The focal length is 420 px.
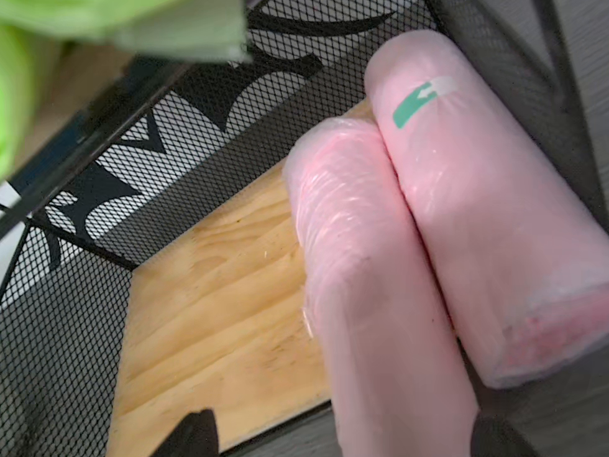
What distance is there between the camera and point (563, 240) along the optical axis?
113 millimetres

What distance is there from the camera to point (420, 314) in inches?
5.33

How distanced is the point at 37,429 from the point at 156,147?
9.42 inches

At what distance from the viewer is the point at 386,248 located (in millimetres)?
147

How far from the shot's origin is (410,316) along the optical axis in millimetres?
135

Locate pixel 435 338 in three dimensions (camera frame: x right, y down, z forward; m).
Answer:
(0.043, 0.033, 0.133)

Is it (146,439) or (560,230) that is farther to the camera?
(146,439)

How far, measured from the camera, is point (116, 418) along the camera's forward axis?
11.23 inches

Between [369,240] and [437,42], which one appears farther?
[437,42]

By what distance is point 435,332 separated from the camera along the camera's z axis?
0.13 metres

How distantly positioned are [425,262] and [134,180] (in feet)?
1.25

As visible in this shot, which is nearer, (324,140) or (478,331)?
(478,331)

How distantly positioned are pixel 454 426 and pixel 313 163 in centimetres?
10.9

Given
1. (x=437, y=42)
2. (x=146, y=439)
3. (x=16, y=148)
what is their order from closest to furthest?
(x=16, y=148) → (x=437, y=42) → (x=146, y=439)

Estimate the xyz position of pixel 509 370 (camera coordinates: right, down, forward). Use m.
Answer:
(0.066, 0.042, 0.129)

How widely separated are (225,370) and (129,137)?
0.27 meters

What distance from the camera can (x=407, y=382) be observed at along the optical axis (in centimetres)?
12.6

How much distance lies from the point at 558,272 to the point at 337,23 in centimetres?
29.5

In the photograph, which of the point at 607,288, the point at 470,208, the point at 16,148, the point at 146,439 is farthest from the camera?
the point at 146,439

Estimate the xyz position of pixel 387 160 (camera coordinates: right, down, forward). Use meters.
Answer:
(0.036, -0.028, 0.176)

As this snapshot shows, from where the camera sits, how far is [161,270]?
0.33m

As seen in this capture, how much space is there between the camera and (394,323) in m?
0.13

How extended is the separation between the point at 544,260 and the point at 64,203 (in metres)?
0.49
